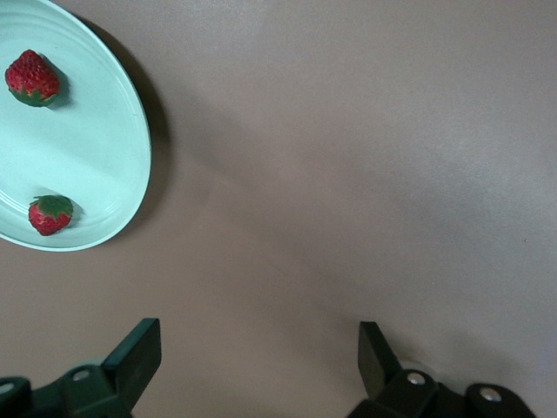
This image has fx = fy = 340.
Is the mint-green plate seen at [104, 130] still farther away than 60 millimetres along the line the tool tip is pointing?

Yes.

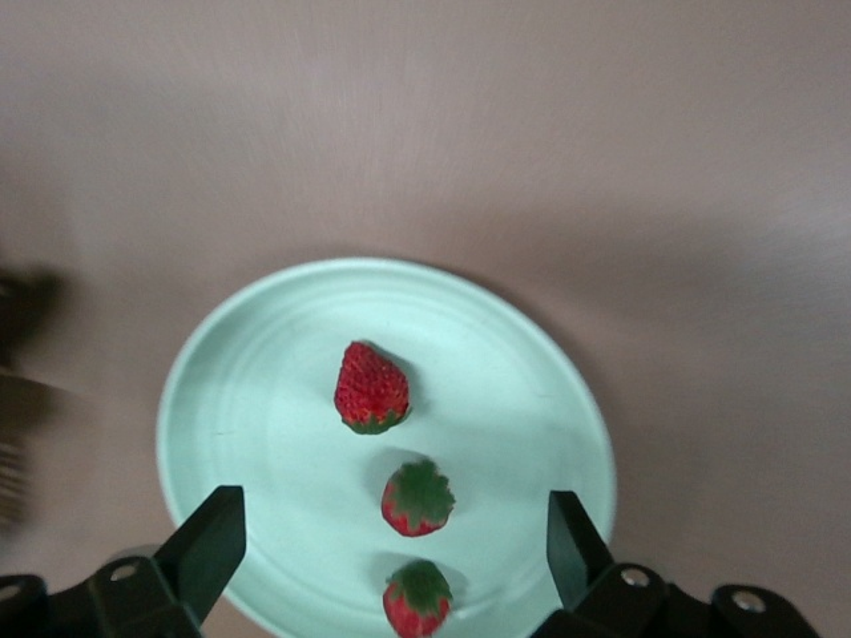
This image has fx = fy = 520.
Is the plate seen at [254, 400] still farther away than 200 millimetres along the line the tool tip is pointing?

No.

